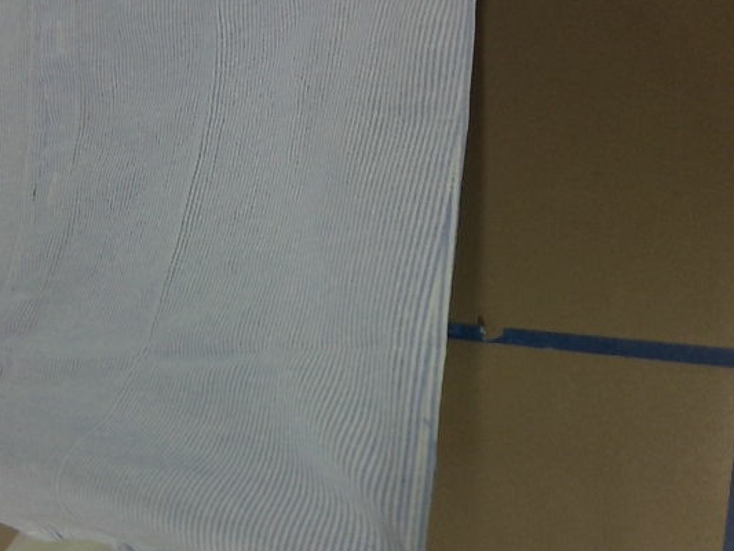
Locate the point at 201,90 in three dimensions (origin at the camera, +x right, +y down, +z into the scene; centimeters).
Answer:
(-8.4, -9.4, 32.1)

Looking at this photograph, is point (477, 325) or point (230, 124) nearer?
point (230, 124)

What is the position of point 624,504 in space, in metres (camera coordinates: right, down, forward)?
(0.132, 0.117, 0.330)

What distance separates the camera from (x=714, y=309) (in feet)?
0.940

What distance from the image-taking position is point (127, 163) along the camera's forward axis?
0.342 m

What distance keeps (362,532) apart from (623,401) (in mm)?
174

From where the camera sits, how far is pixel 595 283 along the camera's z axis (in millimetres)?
308

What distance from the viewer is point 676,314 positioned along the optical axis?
11.58 inches

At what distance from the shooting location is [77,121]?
35.7 cm

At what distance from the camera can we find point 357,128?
290 mm

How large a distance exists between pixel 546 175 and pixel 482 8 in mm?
83

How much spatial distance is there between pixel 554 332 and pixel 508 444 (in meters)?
0.071

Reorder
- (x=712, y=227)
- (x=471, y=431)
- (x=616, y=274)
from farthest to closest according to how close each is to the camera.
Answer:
(x=471, y=431) > (x=616, y=274) > (x=712, y=227)

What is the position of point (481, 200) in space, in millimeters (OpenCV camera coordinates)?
(57, -38, 318)

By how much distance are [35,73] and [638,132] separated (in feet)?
1.083

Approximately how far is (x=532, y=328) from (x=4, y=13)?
1.162ft

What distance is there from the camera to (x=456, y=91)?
288mm

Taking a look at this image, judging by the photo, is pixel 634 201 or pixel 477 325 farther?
pixel 477 325

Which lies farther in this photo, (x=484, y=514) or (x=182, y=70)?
(x=484, y=514)

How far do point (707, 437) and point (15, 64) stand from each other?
1.400 ft

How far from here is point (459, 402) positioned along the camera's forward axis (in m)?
0.353

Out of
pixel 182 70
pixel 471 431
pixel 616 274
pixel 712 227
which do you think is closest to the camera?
pixel 712 227

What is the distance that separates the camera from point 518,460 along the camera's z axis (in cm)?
35.1
